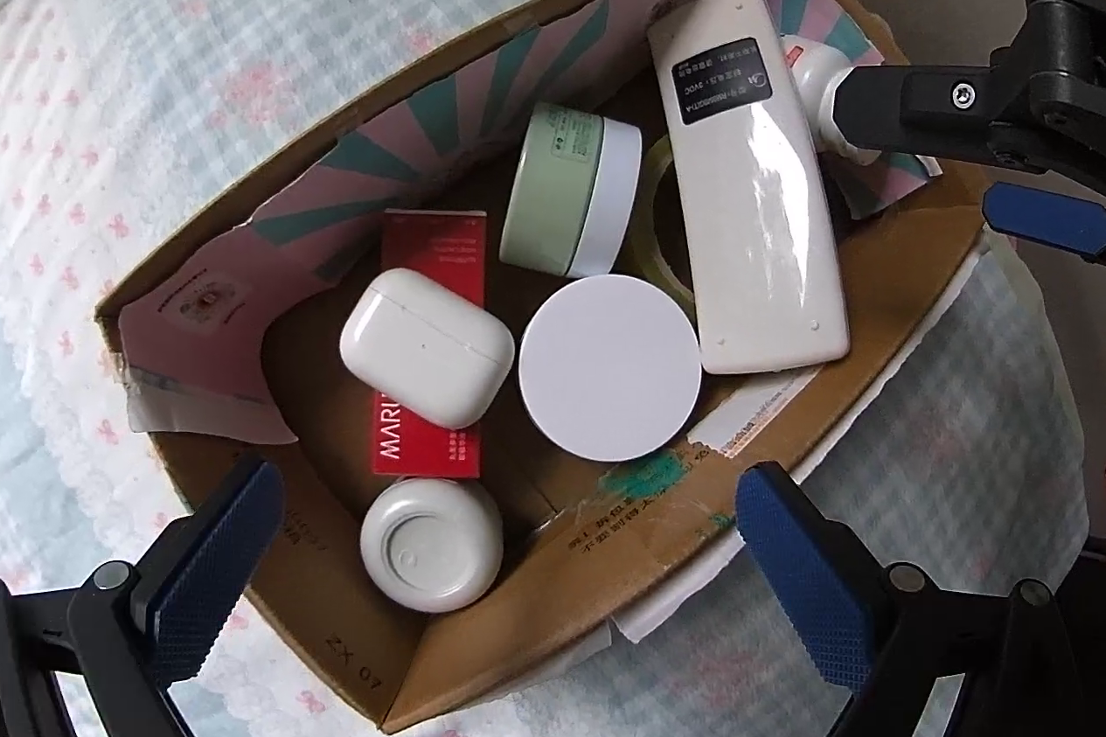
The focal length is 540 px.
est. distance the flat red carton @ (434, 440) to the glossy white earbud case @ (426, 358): 0.036 meters
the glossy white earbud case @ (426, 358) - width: 0.057 meters
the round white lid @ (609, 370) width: 0.067 meters
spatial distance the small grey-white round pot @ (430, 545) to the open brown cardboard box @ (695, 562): 0.095 meters
